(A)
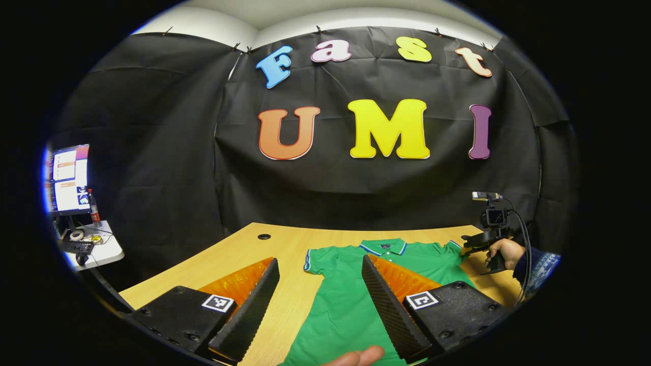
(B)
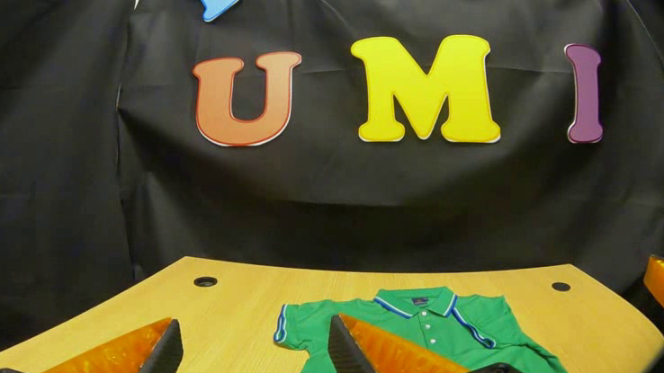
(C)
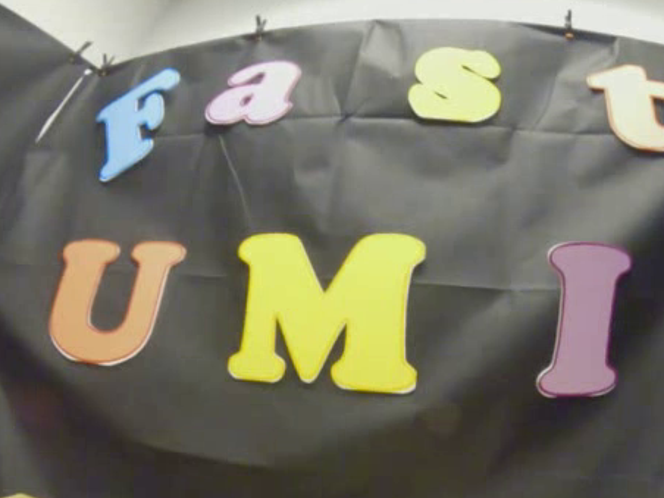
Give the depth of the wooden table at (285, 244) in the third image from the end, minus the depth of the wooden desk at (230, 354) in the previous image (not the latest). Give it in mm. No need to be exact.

201 mm

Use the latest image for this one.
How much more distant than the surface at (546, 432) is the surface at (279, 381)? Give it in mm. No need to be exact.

136 mm

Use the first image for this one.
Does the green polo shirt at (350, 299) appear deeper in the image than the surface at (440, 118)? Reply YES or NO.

NO

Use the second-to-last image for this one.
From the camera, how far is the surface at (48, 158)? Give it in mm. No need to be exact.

467 mm

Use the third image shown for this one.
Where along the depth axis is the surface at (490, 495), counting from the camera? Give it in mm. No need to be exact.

651 mm

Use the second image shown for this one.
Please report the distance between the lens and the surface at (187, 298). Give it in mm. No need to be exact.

474 mm

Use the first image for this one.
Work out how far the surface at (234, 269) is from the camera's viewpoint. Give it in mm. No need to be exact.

357 mm

